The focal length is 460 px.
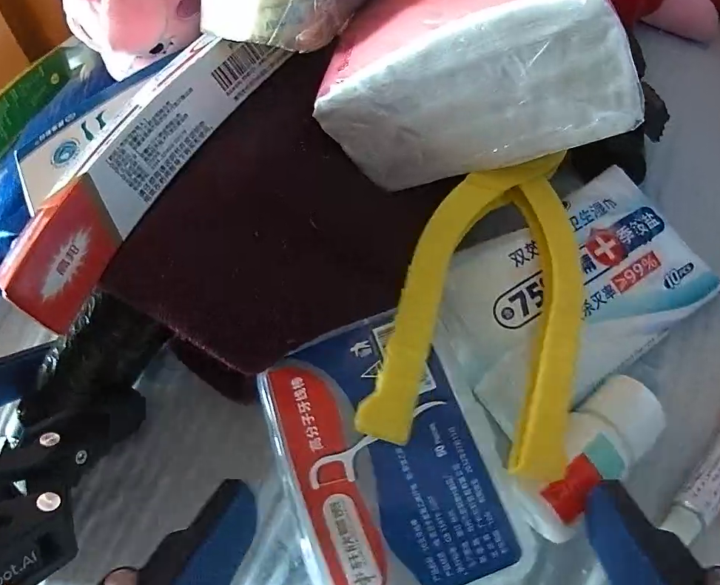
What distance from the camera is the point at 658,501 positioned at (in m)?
0.110

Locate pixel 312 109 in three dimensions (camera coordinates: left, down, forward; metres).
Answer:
(0.016, -0.058, 0.137)

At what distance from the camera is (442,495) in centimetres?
10.1

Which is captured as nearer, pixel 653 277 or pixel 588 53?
pixel 588 53

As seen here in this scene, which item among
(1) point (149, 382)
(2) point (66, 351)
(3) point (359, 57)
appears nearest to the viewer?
(3) point (359, 57)

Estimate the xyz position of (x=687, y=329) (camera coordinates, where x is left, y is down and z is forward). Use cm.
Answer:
(-12.1, 1.0, 13.8)

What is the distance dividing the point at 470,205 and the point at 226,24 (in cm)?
9.7

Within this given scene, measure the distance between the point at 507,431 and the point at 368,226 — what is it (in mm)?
72

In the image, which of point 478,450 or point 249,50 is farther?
point 249,50

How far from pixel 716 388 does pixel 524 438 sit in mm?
89

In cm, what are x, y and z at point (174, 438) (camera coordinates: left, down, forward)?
(7.1, 5.2, 15.5)

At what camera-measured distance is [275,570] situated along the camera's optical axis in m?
0.124

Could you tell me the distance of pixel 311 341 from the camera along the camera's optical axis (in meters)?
0.127

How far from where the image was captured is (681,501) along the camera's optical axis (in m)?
0.103

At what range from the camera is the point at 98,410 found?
13.3cm

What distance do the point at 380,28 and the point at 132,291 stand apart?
9.8cm

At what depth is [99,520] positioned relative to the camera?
0.471ft

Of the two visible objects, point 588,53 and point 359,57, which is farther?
point 359,57

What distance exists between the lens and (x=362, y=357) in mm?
124

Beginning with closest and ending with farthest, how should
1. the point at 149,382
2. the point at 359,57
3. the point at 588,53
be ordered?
the point at 588,53 < the point at 359,57 < the point at 149,382

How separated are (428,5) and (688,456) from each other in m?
0.161

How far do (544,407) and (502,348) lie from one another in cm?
2.6

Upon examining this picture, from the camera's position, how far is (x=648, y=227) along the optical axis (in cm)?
14.1
